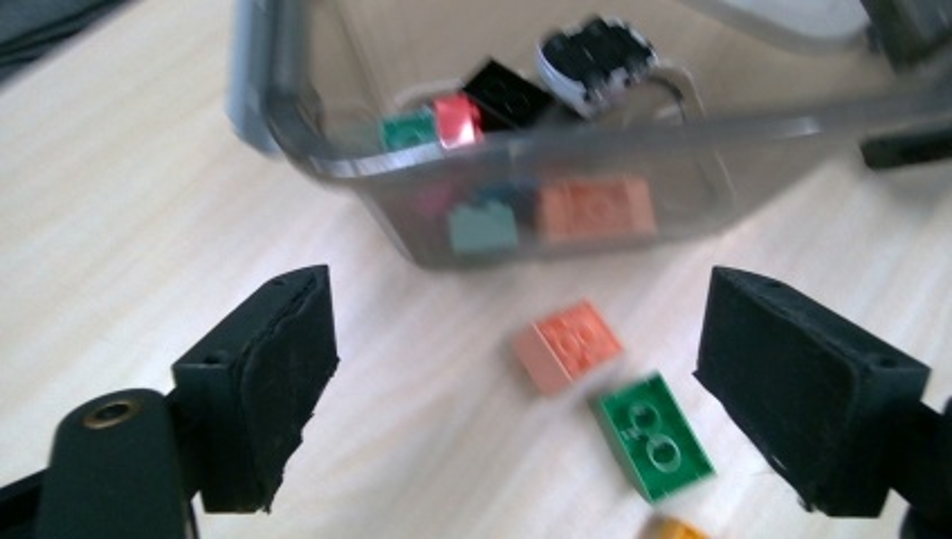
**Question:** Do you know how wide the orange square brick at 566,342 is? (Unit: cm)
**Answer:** 3.1 cm

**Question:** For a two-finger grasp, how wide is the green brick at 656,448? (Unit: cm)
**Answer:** 3.4 cm

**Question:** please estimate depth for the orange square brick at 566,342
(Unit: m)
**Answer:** 0.233 m

